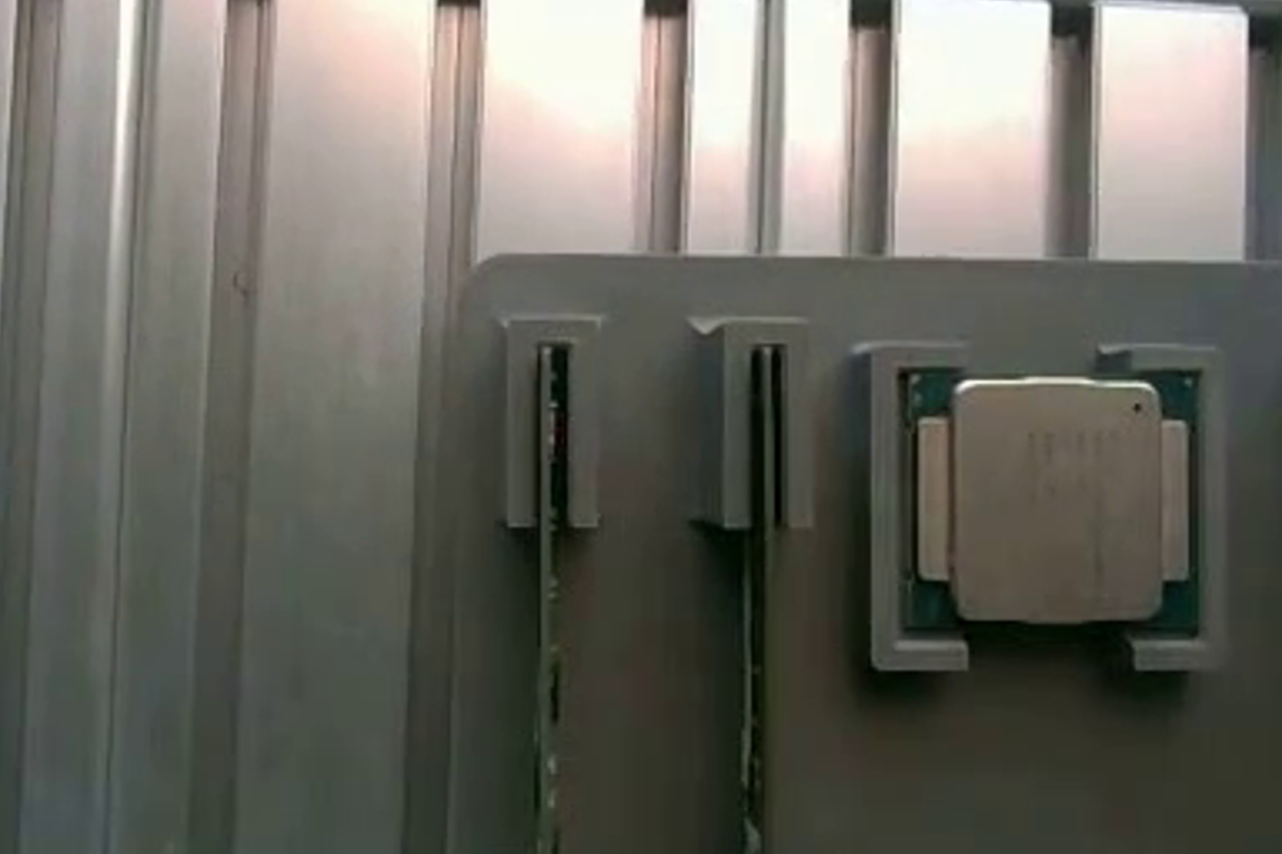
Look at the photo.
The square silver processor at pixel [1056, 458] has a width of 37 mm.
